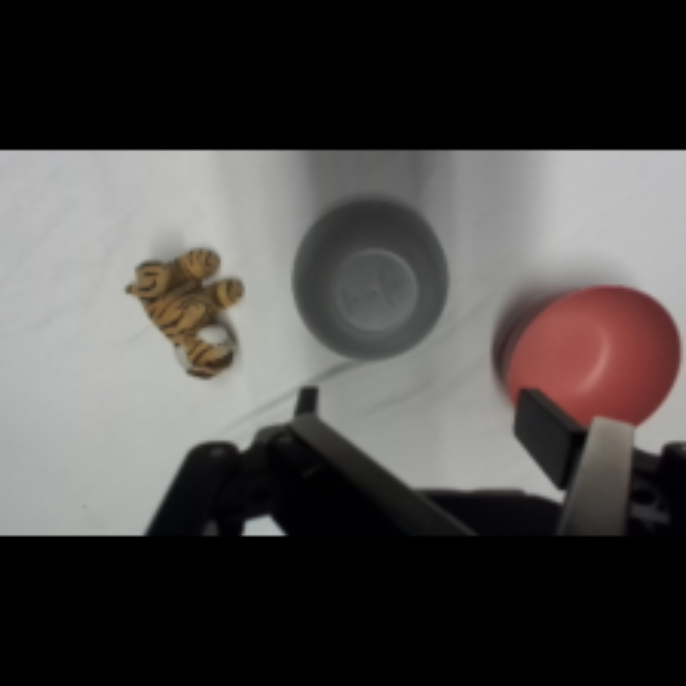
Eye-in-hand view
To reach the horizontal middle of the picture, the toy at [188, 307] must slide right.
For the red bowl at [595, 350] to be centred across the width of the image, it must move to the left.
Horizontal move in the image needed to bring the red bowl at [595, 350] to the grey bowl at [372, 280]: left.
